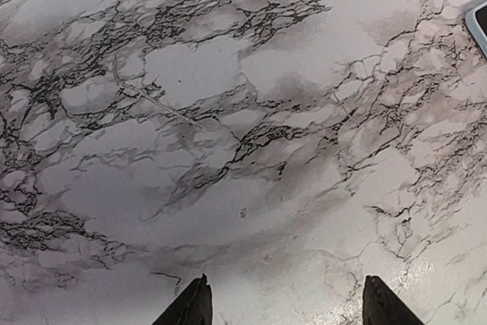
(1) Lateral offset, tool tip to the phone case at 478,34, in mm?
Solution: Right 161 mm
(2) What vertical offset, in the gripper frame, lies between the phone case at 478,34 and the gripper's approach axis, in mm?
Solution: Up 78 mm
(3) Estimate how much forward motion is left before the fingertips come level with the phone case at 478,34. (in mm)
Solution: 162 mm
